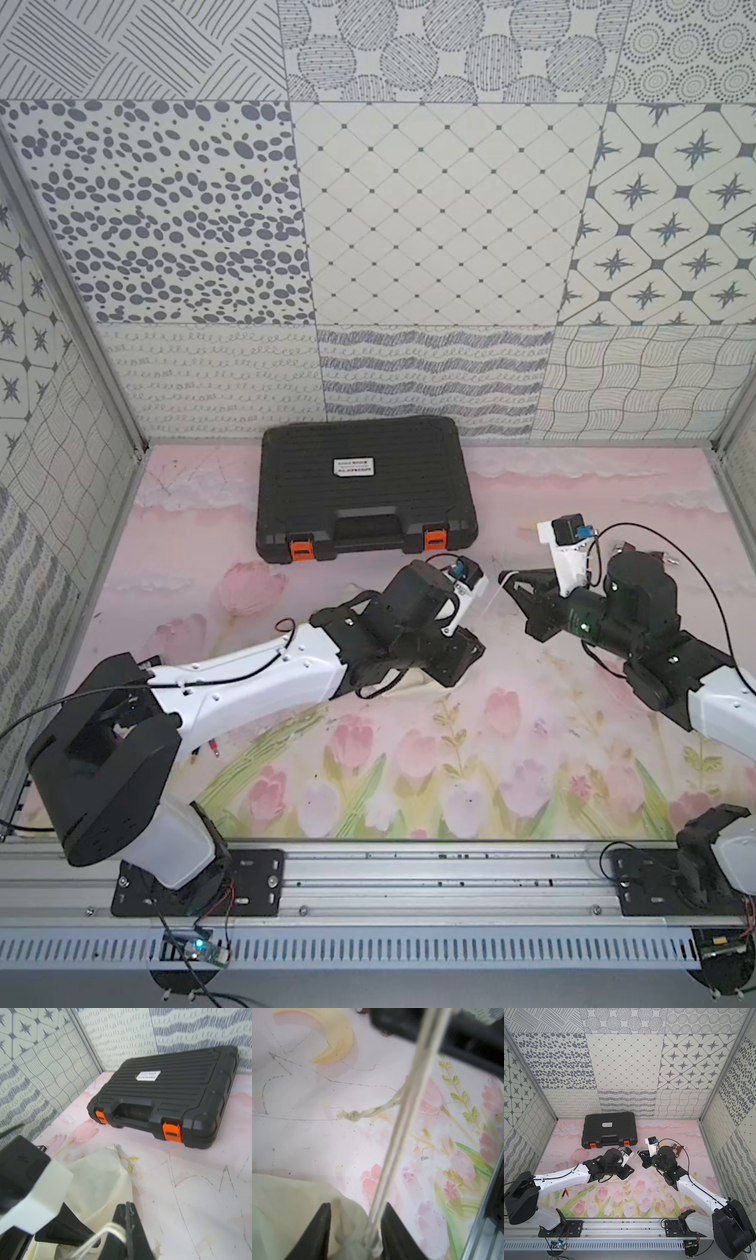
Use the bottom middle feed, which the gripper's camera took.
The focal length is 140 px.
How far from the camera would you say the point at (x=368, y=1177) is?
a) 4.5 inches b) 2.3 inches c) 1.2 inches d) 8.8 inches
d)
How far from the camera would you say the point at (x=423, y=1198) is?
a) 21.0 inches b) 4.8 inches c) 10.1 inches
c)
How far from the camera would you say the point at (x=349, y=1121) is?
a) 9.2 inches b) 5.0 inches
a)
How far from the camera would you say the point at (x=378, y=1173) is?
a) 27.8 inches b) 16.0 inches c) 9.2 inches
c)
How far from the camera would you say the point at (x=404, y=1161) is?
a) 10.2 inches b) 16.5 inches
a)
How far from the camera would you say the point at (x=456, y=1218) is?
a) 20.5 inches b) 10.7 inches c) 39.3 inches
b)
